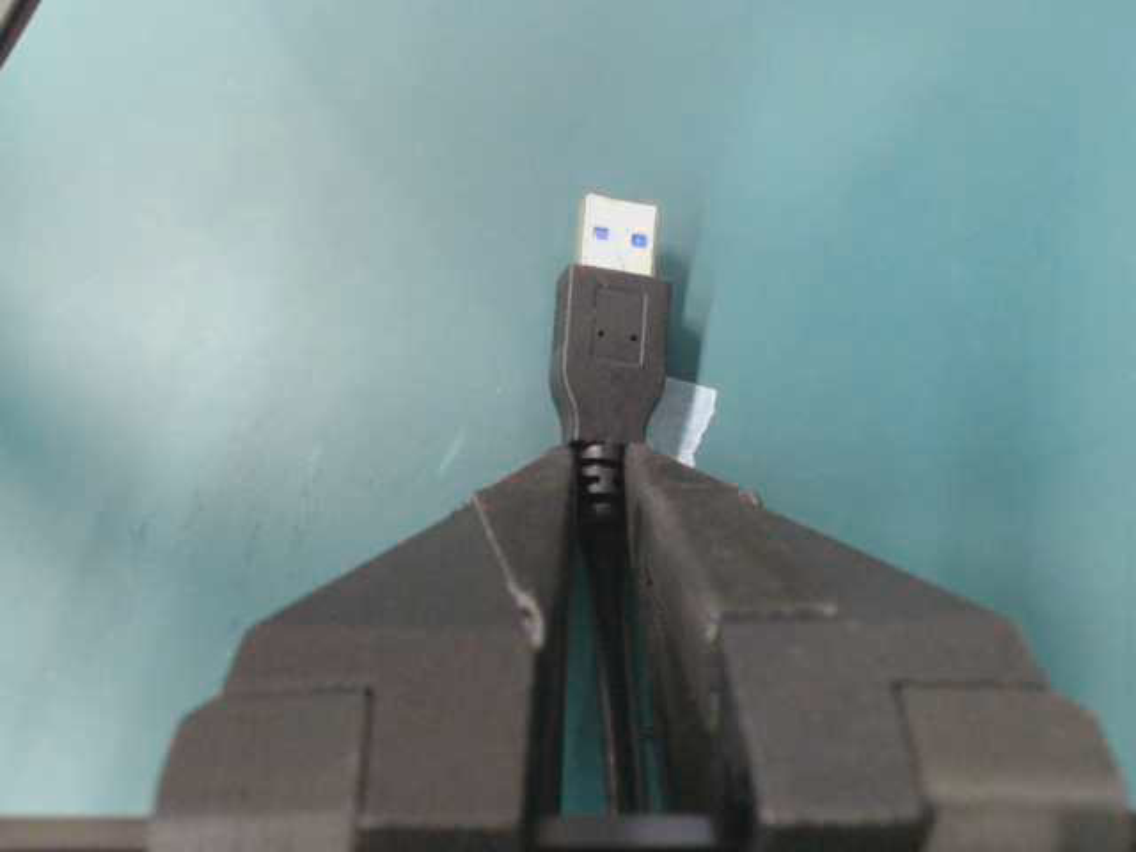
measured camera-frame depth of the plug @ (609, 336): 16 cm.
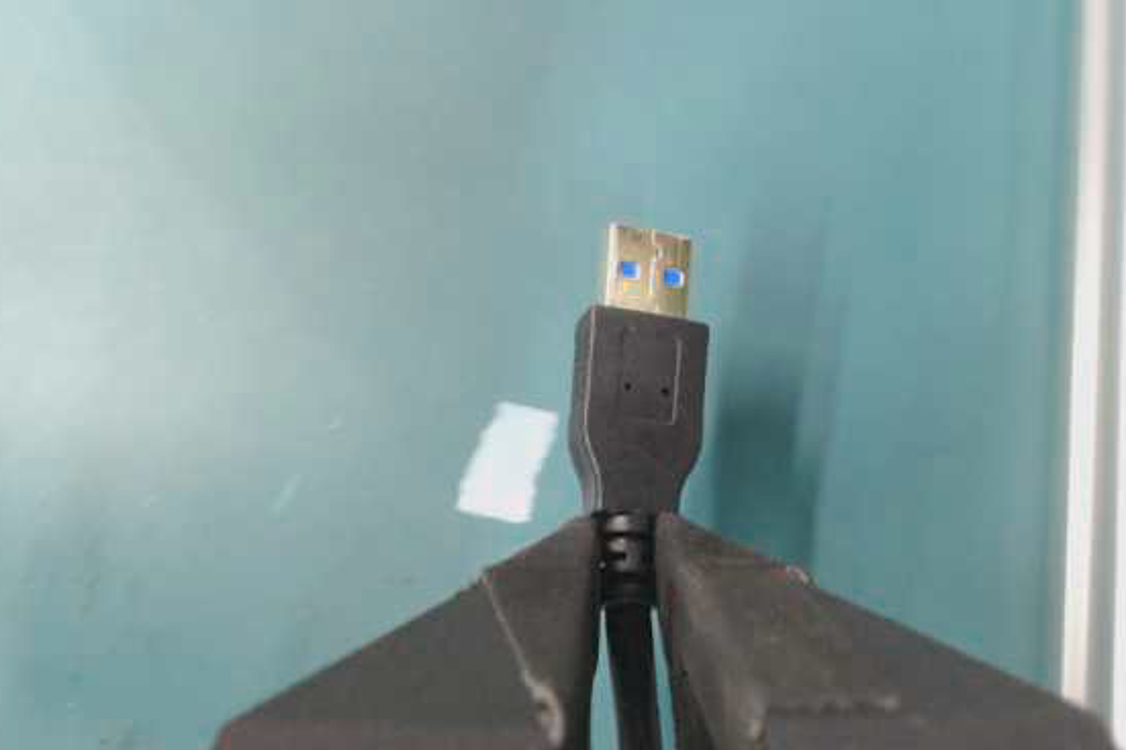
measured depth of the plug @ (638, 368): 17 cm.
